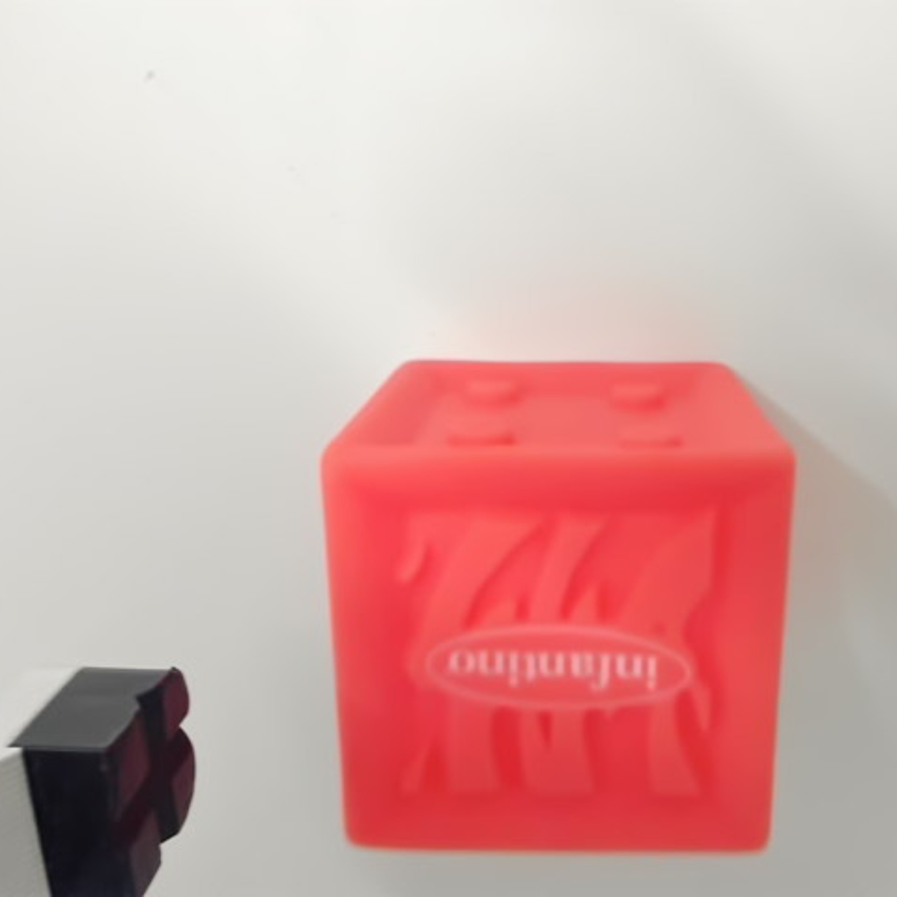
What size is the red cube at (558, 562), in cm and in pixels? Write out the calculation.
Actual span ≈ 7.2 cm
Endpoints: (558, 363), (558, 849)
Apparent span = 849 − 363 = 486 px
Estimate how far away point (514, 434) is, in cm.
11.5
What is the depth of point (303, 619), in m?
0.169
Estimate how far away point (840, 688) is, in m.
0.173
